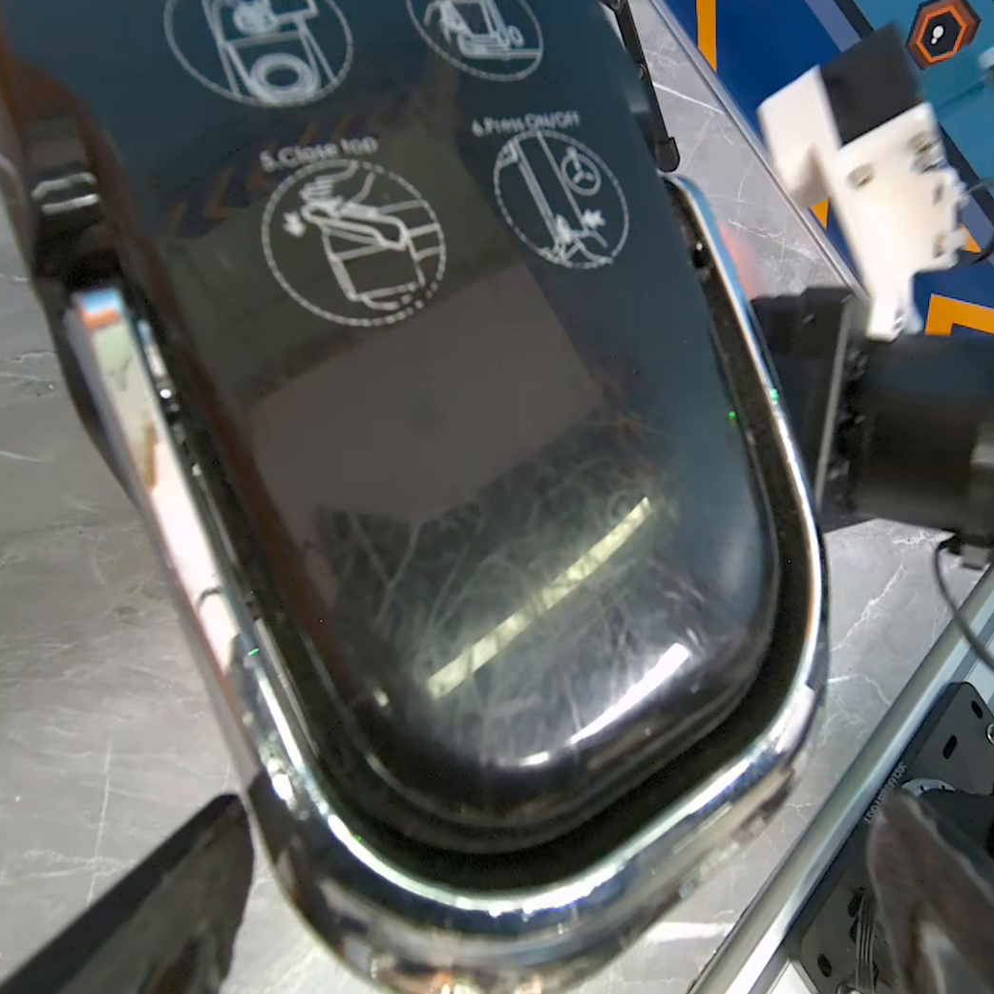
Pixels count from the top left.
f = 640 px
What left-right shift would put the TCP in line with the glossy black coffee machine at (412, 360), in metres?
0.02 meters left
